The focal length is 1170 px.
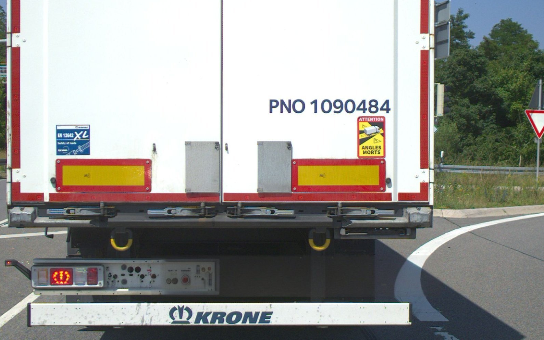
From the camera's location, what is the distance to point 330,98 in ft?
24.4

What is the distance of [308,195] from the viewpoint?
6978 millimetres

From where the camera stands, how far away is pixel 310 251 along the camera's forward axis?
944 centimetres

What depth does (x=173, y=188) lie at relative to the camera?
24.1ft

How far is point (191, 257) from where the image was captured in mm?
10028

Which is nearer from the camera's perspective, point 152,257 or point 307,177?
point 307,177

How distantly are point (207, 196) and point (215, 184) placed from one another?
9cm

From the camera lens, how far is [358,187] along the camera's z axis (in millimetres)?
6976

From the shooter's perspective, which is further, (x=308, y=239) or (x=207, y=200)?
(x=308, y=239)

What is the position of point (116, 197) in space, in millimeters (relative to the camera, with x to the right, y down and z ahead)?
(-922, 161, 6973)

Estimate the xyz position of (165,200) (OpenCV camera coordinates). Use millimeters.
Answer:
(-629, 179, 6960)

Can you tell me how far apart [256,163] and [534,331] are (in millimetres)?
3682

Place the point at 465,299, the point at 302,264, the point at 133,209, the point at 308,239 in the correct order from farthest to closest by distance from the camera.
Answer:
the point at 465,299 > the point at 302,264 > the point at 308,239 > the point at 133,209

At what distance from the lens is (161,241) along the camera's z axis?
8928 millimetres

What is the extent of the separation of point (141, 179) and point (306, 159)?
1.07 m

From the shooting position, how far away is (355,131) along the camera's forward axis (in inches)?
292

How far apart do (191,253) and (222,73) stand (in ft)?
10.1

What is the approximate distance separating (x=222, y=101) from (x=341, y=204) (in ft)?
3.24

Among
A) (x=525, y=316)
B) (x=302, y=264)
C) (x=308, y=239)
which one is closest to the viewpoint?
(x=308, y=239)

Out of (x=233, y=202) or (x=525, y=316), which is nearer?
(x=233, y=202)

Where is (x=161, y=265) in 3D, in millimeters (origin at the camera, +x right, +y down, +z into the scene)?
(-898, 769, 9505)

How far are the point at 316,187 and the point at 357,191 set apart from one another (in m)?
0.25

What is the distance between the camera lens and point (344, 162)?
7.31 meters
